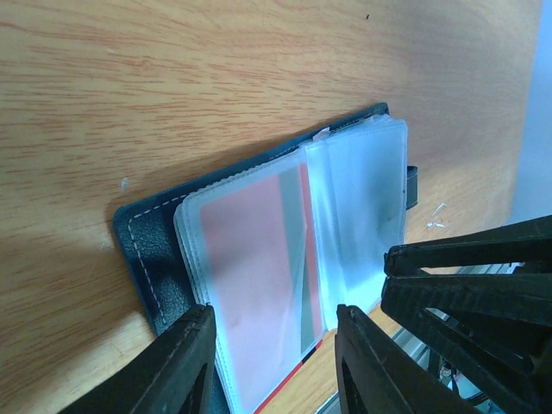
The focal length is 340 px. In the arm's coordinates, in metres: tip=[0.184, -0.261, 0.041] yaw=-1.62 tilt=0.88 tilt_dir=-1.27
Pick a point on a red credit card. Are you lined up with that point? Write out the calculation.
Red credit card: pixel (252, 269)
Spot straight below the gripper: (220, 297)
Gap right in the image ~ 0.015 m
Gap up in the image ~ 0.006 m
Image right, in the arm's axes = (cos(yaw), sin(yaw)) = (cos(-1.62), sin(-1.62)) = (-0.049, -0.999)
Image up, in the arm's axes = (-sin(yaw), cos(yaw)) = (0.999, -0.049)
Move = gap right * image right + gap up * image up = 0.015 * (-0.049, -0.999) + 0.006 * (0.999, -0.049) = (0.005, -0.015) m
Goal = tip + move = (0.184, -0.261) + (0.005, -0.015) = (0.189, -0.276) m
Length of the move = sqrt(0.005**2 + (-0.015)**2) = 0.016 m
Lined up (within 0.02 m)? 0.016 < 0.02, so yes
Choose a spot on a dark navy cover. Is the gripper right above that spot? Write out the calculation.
Dark navy cover: pixel (151, 252)
Spot straight below the gripper: (220, 297)
Gap right in the image ~ -0.020 m
Gap up in the image ~ 0.019 m
Image right, in the arm's axes = (cos(yaw), sin(yaw)) = (cos(-1.62), sin(-1.62)) = (-0.049, -0.999)
Image up, in the arm's axes = (-sin(yaw), cos(yaw)) = (0.999, -0.049)
Move = gap right * image right + gap up * image up = -0.020 * (-0.049, -0.999) + 0.019 * (0.999, -0.049) = (0.020, 0.019) m
Goal = tip + move = (0.184, -0.261) + (0.020, 0.019) = (0.204, -0.242) m
Length of the move = sqrt(0.020**2 + 0.019**2) = 0.028 m
Lined up (within 0.02 m)? 0.028 >= 0.02, so no
